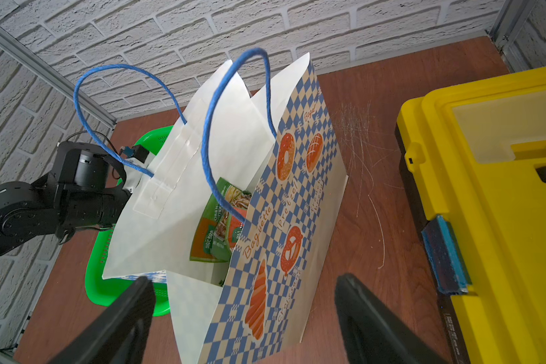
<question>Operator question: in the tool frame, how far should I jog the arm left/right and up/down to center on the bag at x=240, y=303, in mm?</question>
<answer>left: 7 mm and down: 92 mm</answer>
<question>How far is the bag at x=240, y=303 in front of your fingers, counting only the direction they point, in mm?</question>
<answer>around 54 mm</answer>
